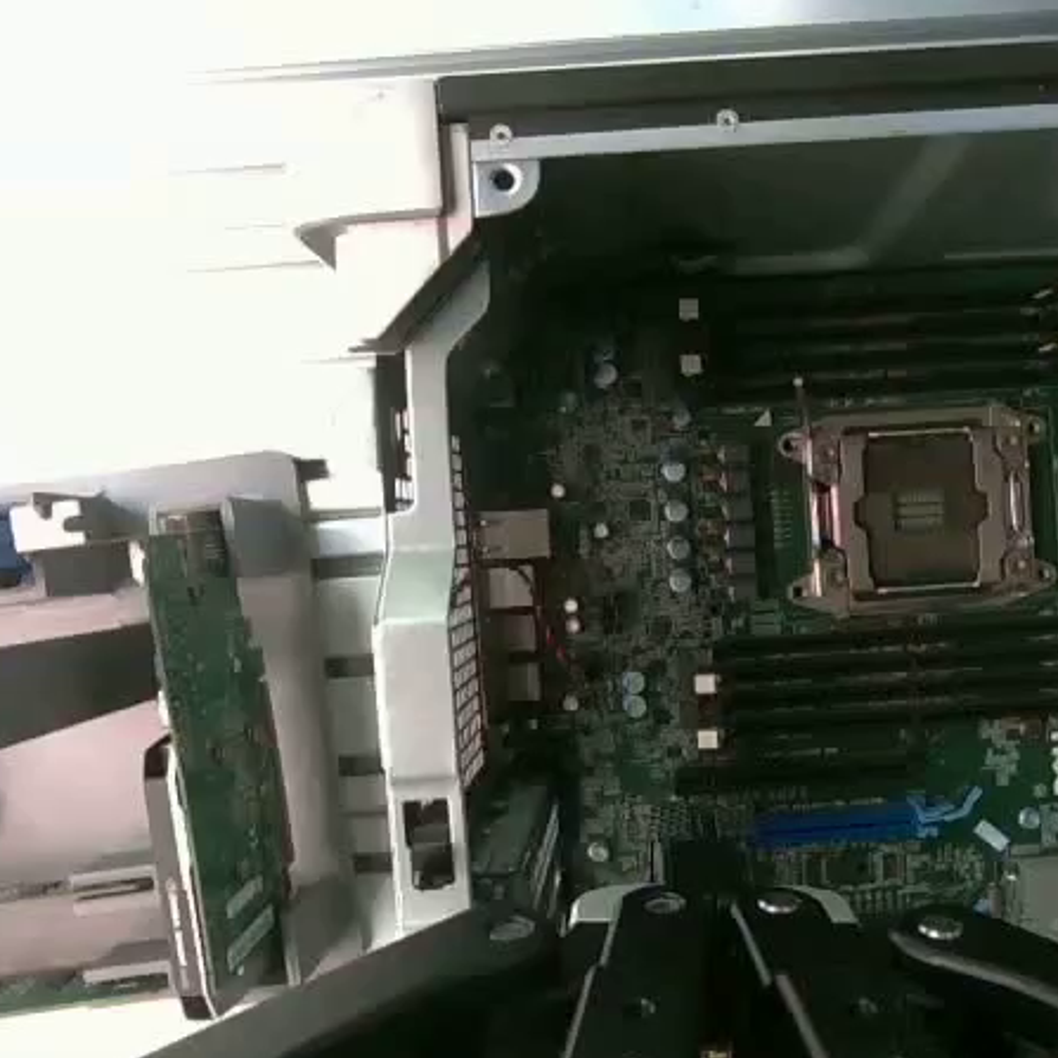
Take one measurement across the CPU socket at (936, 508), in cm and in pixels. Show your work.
Actual size ~ 8.4 cm
Edges: (809, 518), (1031, 502)
Apparent size = sqrt((1031 - 809)**2 + (518 - 502)**2) = 223 px
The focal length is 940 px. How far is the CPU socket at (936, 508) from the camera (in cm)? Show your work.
Depth = focal length * actual size / apparent size = 940 * 8.4 / 223 = 35.4 cm
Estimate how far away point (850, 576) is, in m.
0.348
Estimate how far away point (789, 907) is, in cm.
10.8
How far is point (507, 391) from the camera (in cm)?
33.2
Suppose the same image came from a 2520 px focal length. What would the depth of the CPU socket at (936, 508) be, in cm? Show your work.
Depth = focal length * actual size / apparent size = 2520 * 8.4 / 223 = 94.9 cm
